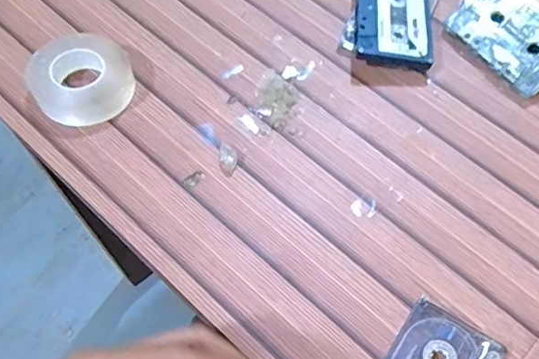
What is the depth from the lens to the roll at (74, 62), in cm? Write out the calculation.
Edges: (24, 80), (135, 80)
True size across the view ≈ 8.7 cm
Size in pixels = 135 − 24 = 111 px
Focal length ≈ 510 px
Distance = focal length × true size / size in pixels = 510 × 8.7 / 111 = 40.0 cm
